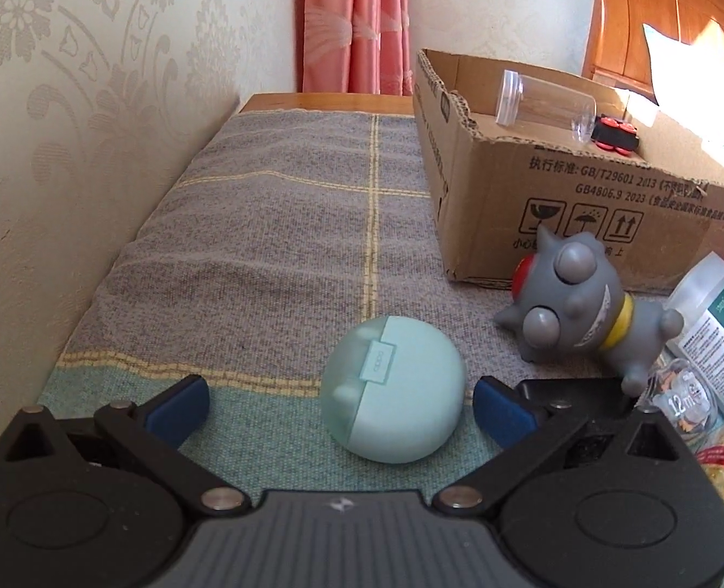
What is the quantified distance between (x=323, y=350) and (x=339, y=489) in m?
0.061

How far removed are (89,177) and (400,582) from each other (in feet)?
0.724

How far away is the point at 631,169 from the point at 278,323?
17.6 cm

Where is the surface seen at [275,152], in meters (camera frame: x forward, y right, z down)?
(0.284, -0.064, -0.105)

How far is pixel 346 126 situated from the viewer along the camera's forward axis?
0.331 m

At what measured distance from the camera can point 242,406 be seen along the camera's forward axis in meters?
0.146

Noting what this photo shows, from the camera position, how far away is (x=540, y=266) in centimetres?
15.3

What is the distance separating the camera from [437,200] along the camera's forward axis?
0.219 metres

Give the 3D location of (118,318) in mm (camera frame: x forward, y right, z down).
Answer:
(167, -115, 12)

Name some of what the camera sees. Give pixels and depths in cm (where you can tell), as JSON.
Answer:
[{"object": "black flat case", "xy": [574, 391], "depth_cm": 14.7}, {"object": "small red toy", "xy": [612, 133], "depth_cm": 32.1}, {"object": "clear jar", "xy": [544, 102]}, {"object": "grey cat toy", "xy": [582, 307], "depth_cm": 13.6}, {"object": "mint round case", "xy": [394, 390], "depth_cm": 13.2}, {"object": "cardboard box", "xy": [590, 212], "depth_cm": 16.5}]

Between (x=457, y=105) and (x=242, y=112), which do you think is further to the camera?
(x=242, y=112)

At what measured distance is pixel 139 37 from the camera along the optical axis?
0.189 meters

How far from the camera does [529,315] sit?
151 millimetres

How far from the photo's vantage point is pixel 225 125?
0.344 m

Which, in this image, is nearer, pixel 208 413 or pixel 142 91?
pixel 208 413

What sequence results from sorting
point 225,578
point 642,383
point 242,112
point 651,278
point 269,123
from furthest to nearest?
point 242,112 > point 269,123 > point 651,278 > point 642,383 > point 225,578

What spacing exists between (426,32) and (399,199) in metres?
1.237

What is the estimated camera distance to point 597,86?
333 millimetres
